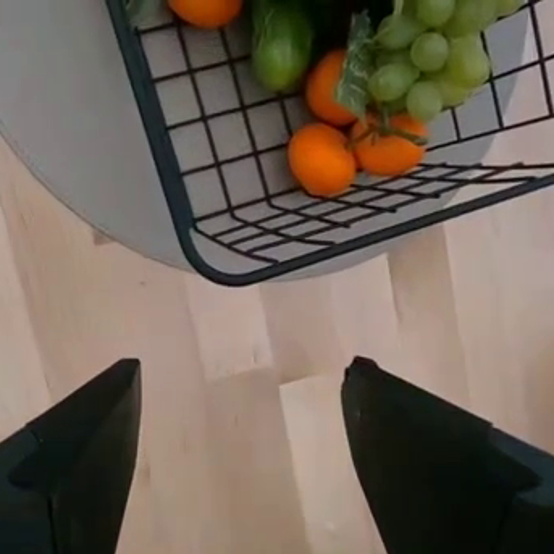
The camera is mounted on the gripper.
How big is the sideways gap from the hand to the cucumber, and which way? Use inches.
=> Right 1.3 inches.
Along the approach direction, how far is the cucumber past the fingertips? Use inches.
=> Around 8.7 inches.
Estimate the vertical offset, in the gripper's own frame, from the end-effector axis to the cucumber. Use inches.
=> Up 3.4 inches.
